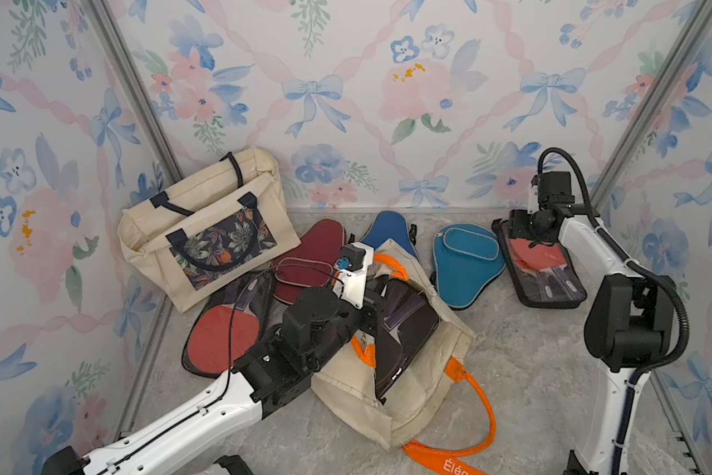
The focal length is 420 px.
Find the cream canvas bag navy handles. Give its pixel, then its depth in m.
(194, 235), 0.957 m
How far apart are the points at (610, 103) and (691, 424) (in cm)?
74.3
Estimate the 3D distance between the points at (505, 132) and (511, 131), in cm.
1.6
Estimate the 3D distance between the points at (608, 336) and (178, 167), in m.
1.067
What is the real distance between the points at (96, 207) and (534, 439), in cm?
99.7
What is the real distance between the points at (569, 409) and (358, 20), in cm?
92.7
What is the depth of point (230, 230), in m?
1.024
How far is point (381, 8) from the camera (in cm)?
84.7
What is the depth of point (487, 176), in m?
1.175
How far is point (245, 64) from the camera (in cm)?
93.1
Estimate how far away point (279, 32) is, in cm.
88.2
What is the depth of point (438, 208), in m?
1.265
